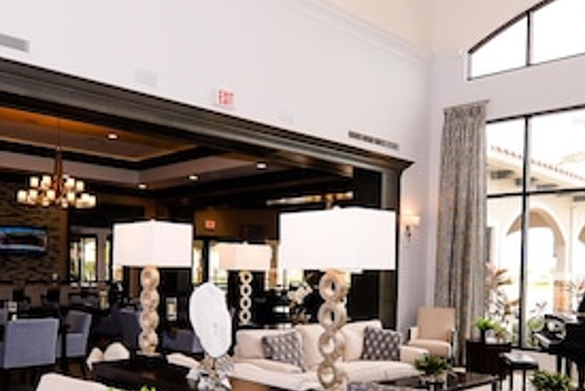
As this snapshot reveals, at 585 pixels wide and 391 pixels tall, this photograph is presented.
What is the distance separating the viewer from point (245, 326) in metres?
9.51

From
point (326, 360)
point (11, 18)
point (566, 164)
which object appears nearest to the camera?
point (326, 360)

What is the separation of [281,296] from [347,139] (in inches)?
188

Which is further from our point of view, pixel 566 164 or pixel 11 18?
pixel 566 164

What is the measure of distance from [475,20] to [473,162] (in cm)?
230

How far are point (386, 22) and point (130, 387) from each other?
25.6 feet

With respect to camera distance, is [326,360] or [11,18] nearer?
[326,360]

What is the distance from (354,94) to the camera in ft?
31.7

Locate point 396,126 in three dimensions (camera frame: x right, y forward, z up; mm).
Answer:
(1700, 10341, 1049)

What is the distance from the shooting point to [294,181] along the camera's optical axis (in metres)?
12.6

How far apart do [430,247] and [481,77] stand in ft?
9.29

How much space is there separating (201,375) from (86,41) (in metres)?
4.33

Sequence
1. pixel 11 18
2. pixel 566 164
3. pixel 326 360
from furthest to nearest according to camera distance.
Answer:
pixel 566 164, pixel 11 18, pixel 326 360

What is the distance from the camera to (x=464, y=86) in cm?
1055

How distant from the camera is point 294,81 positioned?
8807 millimetres

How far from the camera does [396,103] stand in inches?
408

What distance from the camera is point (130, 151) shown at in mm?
13365

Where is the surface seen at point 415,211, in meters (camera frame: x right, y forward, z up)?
(2.09, 10.58, -0.31)

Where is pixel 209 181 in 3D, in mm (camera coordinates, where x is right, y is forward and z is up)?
(-1700, 13755, 210)

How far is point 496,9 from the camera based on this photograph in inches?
403

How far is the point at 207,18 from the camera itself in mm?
7821

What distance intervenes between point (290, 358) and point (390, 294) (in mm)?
3823

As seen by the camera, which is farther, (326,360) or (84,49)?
(84,49)
